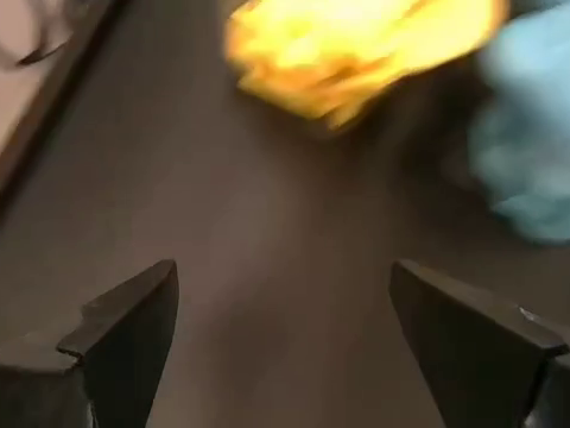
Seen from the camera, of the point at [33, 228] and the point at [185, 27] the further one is the point at [185, 27].
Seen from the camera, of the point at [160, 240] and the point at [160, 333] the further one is the point at [160, 240].
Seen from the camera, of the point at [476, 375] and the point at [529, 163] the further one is the point at [529, 163].
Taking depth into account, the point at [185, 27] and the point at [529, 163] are thirty-seven centimetres apart.
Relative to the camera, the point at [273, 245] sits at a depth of thirty-eight centimetres.
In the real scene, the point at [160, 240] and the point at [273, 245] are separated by eleven centimetres, point to point.
